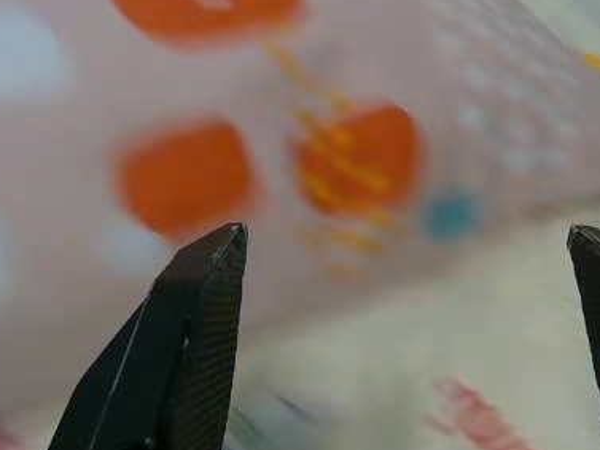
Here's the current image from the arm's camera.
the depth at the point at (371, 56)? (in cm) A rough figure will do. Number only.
33

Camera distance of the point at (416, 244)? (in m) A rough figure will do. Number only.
0.36

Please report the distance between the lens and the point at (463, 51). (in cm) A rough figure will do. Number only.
35

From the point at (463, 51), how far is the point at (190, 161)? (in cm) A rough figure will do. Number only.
17

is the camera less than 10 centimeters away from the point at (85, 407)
yes

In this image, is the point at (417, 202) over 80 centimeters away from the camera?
no

